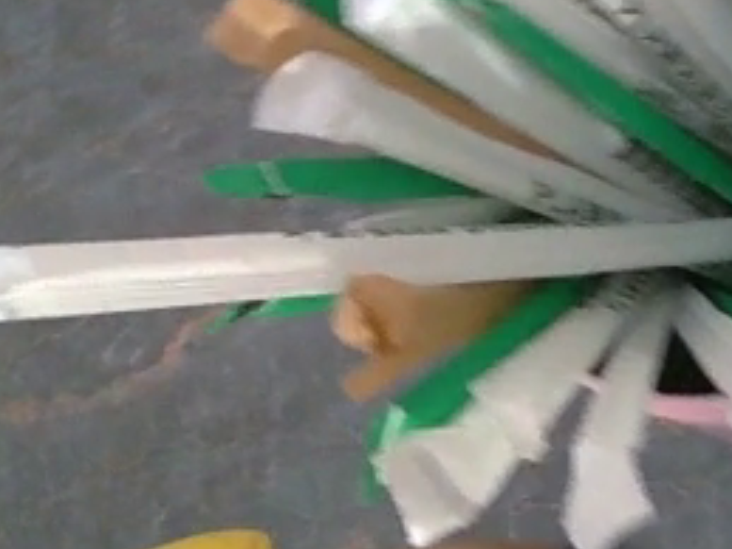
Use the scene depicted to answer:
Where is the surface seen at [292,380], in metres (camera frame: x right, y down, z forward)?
(-0.026, 0.039, 0.434)

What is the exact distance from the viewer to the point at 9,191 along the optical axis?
52.4 centimetres

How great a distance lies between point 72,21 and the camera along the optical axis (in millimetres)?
532

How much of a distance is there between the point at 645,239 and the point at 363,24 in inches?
3.03

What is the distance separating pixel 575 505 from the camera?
16.4cm

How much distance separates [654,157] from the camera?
0.237 m

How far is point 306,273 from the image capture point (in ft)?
0.583

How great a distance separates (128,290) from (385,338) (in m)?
0.037

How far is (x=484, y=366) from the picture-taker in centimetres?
19.1

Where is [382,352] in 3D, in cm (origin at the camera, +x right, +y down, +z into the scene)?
(0.3, 1.1, 17.0)

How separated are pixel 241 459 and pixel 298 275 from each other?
0.888ft

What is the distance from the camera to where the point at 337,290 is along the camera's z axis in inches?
7.12

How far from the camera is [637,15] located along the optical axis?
0.703 ft

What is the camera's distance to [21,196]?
52.0cm

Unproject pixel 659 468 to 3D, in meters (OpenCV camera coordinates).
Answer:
(0.097, 0.064, 0.361)
